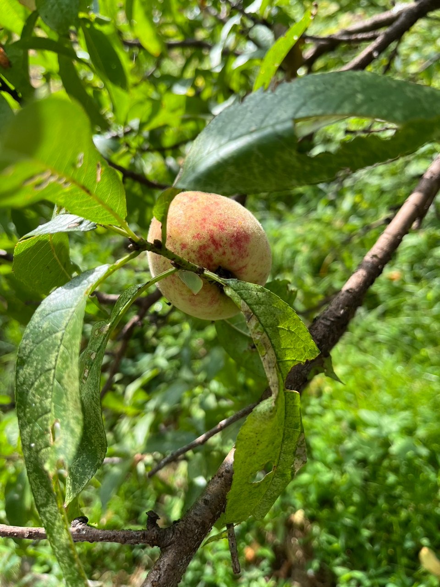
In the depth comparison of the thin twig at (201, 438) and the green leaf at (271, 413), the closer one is the green leaf.
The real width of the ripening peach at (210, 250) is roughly 5.1 centimeters.
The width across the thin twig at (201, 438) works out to 0.4 centimeters.
